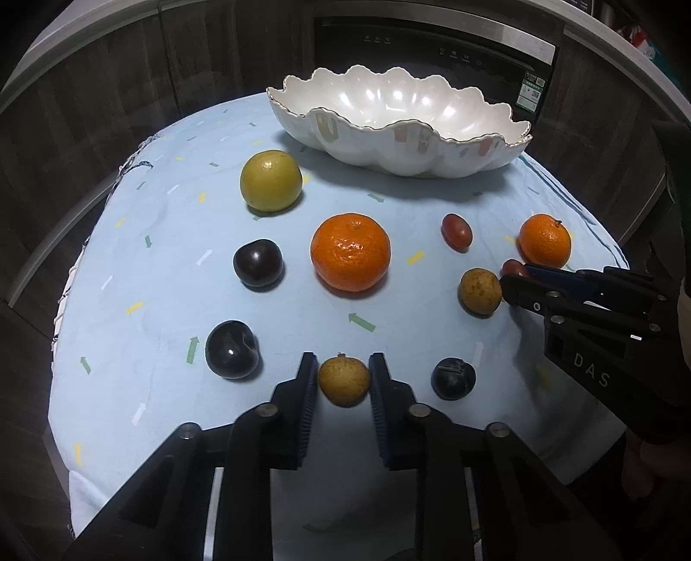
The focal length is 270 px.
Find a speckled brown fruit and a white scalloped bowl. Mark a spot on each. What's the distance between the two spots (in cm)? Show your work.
Speckled brown fruit: at (344, 376), depth ~ 10.6 cm
White scalloped bowl: at (406, 121), depth ~ 13.9 cm
Gap across the image ~ 14.8 cm
Depth gap = 13.9 - 10.6 = 3.3 cm
Distance = sqrt(gap across the image**2 + depth gap**2) = sqrt(14.8**2 + 3.3**2) = 15.2 cm
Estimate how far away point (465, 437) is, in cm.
6.5
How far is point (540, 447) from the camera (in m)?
0.10
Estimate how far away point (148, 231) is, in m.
0.18
